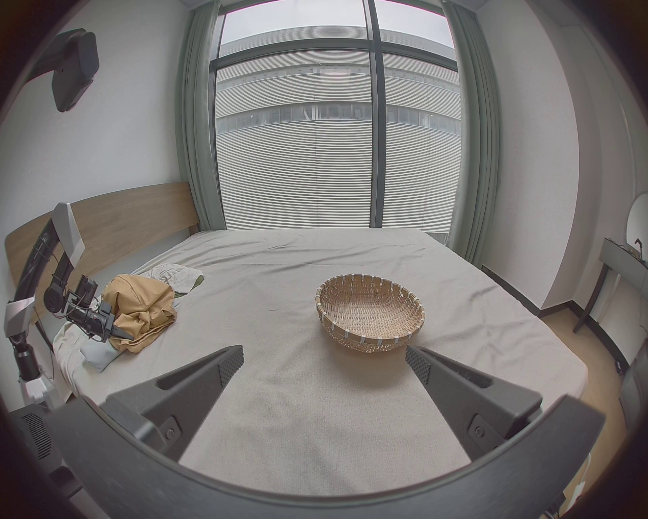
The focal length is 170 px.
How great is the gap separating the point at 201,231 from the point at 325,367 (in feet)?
5.301

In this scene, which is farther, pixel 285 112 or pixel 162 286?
pixel 285 112

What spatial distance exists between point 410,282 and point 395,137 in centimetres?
114.6

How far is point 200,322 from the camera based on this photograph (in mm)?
446

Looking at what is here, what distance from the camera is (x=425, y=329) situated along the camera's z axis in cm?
40.2

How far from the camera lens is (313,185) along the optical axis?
54.04 inches

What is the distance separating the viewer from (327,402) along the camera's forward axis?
265mm

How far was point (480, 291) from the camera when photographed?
521mm

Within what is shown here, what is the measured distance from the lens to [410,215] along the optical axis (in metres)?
1.343

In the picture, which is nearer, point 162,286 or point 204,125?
point 162,286

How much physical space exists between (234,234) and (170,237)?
55.4 cm

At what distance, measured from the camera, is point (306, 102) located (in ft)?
3.611

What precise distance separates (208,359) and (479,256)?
1.872 metres

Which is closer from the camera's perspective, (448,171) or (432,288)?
(432,288)

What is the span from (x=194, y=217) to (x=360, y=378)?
1.738 metres

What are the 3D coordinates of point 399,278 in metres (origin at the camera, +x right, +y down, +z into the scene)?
(0.290, 0.073, 0.645)

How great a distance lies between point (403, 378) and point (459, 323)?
25.5 centimetres

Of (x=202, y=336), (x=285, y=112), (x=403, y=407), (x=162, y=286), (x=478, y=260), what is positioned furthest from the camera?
(x=478, y=260)

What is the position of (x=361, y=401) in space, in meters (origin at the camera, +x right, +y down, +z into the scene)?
(0.068, 0.256, 0.263)

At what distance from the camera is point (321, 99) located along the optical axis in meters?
1.090

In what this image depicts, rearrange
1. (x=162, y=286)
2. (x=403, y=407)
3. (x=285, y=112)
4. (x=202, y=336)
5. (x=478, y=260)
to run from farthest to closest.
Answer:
(x=478, y=260) → (x=285, y=112) → (x=162, y=286) → (x=202, y=336) → (x=403, y=407)

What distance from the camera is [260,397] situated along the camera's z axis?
270mm

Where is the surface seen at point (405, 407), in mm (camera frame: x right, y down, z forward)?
(145, 263, 240)
